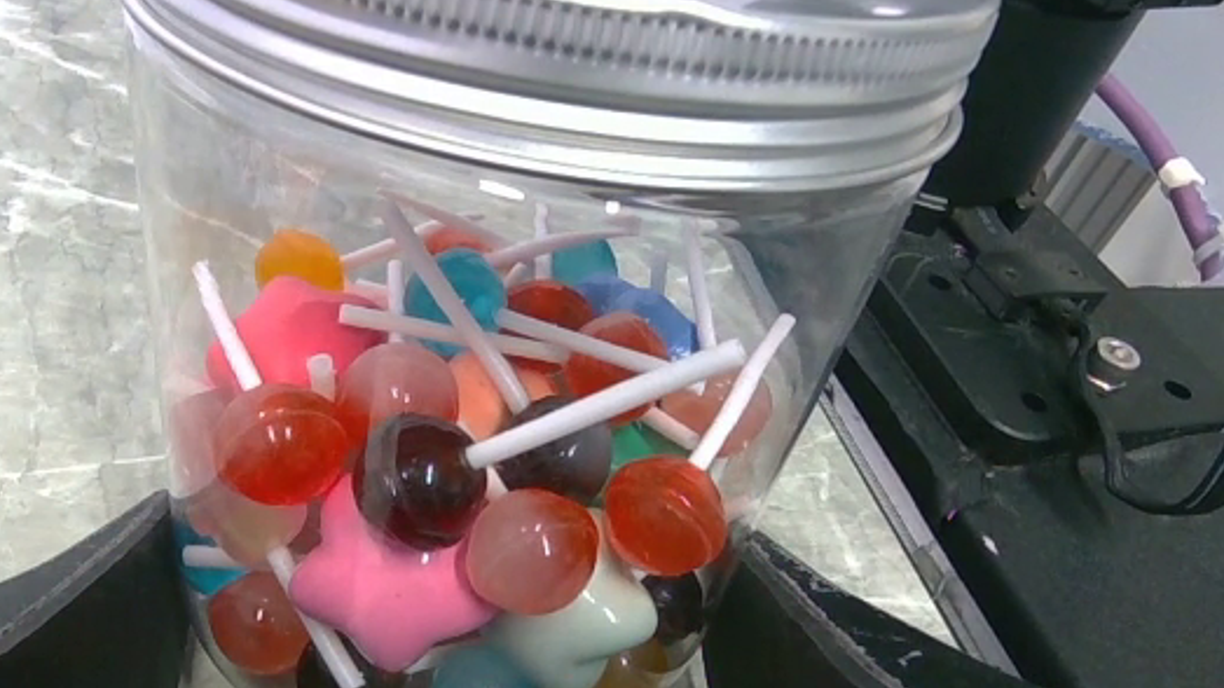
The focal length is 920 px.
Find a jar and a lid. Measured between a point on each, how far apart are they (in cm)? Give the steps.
Jar: pixel (537, 153), depth ≈ 6.4 cm
Lid: pixel (609, 15), depth ≈ 5.7 cm
Gap across the image ≈ 0.8 cm
Depth gap = 6.4 − 5.7 = 0.7 cm
Total distance = √(gap across the image² + depth gap²) = √(0.8² + 0.7²) = 1.1 cm
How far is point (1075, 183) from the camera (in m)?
0.30
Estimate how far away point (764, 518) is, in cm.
18.0
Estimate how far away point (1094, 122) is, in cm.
30.2
